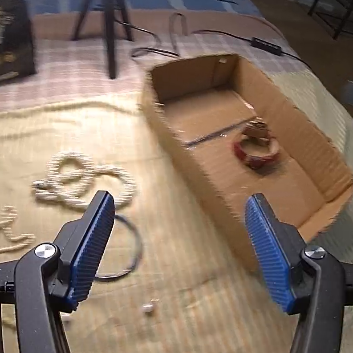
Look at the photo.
What's the range from the camera to the tripod at (110,25)? (in centimetres) No need to be exact.

35

Of the two, the surface at (183,196) and the red-strap watch at (259,148), which one is farther back?

red-strap watch at (259,148)

Based on this photo, what's the distance between the surface at (183,196) and the red-strap watch at (259,148)? (in centimetres) No need to be exact.

13

quick q: the open cardboard box at (316,135) under 60 centimetres from the cam?

yes

Compared with the small stud at (150,308), is the surface at (15,121) closer to the camera?

no

Of the two, the surface at (44,196) and the surface at (151,63), which one is farther back?

surface at (151,63)

Let me know the depth of the surface at (261,103). (in centimetres) No need to be exact.

38

